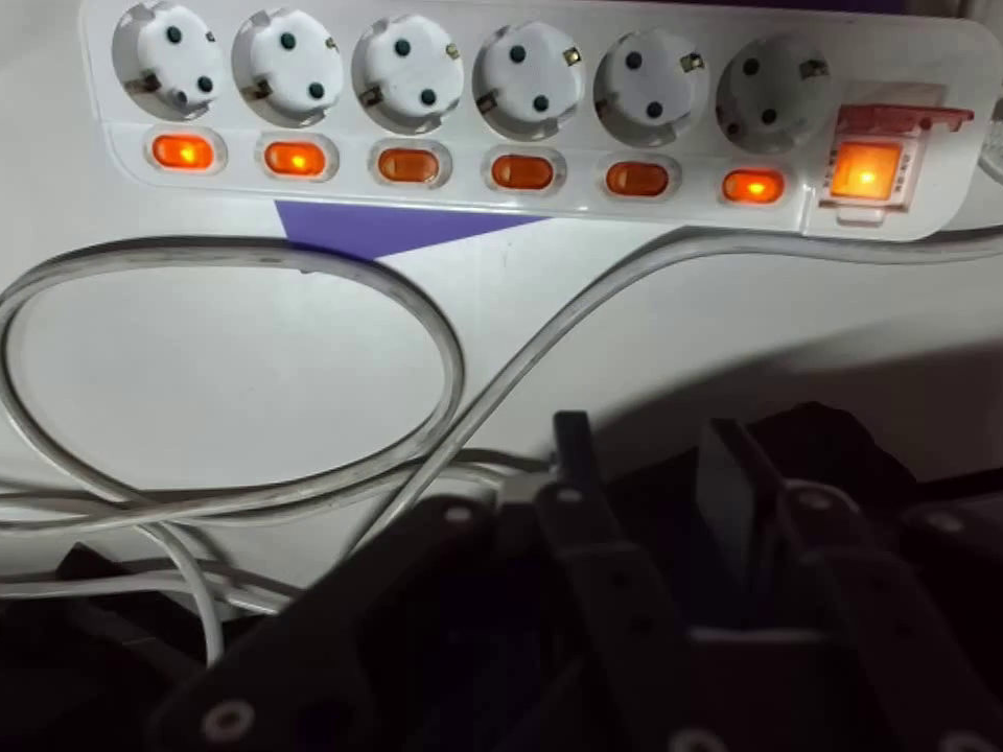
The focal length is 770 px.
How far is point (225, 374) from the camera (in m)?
0.37
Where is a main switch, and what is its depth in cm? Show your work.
Pixel: (867, 169)
Edge pixels: (835, 167), (898, 175)
Size in the image = √((898 - 835)² + (175 - 167)²) = 64 px
True size ≈ 2.3 cm
Distance = focal length · true size / size in the image = 770 · 2.3 / 64 = 27.7 cm
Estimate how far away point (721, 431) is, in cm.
15.9
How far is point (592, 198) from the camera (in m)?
0.28
